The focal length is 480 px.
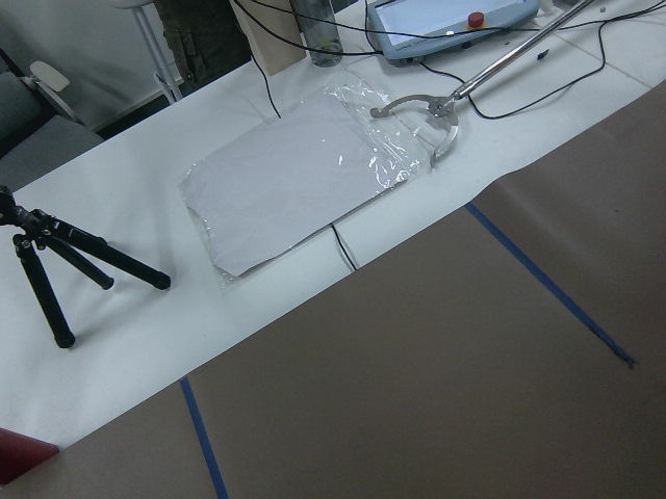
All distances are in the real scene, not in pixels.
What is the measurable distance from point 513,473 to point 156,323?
0.542m

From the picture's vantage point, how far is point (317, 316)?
0.572 metres

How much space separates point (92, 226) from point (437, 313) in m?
0.687

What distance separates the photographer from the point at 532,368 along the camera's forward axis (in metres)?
0.479

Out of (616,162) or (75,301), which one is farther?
(75,301)

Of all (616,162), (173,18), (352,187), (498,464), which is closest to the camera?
(498,464)

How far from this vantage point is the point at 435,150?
78.5 cm

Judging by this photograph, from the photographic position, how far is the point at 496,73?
2.724ft

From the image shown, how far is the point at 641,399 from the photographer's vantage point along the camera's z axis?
17.33 inches

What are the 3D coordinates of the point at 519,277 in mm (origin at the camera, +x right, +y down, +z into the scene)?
(206, 27, 535)

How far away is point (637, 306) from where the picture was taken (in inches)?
19.14

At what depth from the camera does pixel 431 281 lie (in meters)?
0.559

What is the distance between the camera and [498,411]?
46.6cm

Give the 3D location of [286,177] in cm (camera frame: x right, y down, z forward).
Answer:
(-8.2, -13.1, 84.4)

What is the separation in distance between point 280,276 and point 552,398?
1.361ft

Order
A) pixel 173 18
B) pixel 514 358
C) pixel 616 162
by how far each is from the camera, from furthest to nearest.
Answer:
pixel 173 18 → pixel 616 162 → pixel 514 358

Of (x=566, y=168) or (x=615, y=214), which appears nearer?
(x=615, y=214)

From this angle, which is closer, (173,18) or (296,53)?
(296,53)

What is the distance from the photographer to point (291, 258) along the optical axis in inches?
29.58

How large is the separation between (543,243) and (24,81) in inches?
73.55

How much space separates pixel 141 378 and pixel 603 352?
591mm

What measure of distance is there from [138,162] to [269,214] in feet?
1.152

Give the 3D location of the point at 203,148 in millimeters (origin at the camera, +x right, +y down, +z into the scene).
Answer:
(-256, -205, 952)
